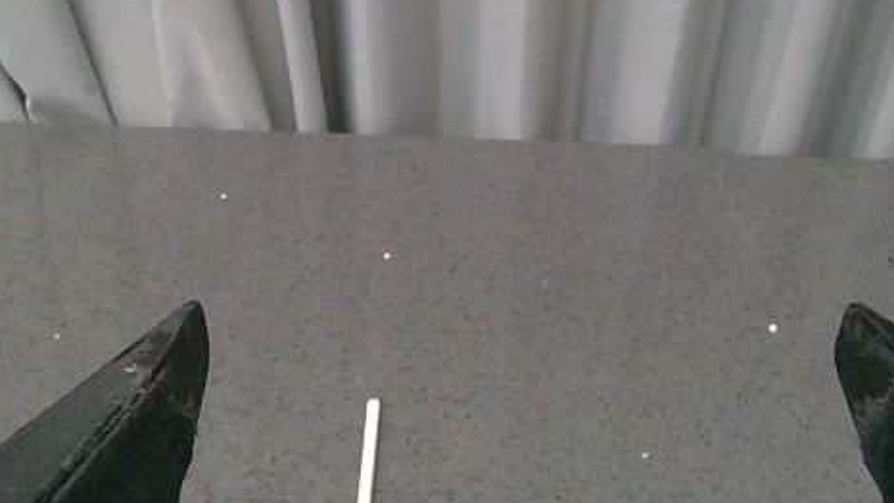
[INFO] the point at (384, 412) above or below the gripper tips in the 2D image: below
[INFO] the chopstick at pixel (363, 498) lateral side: left
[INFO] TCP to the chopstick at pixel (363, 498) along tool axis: 17 cm
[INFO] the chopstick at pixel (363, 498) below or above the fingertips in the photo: below
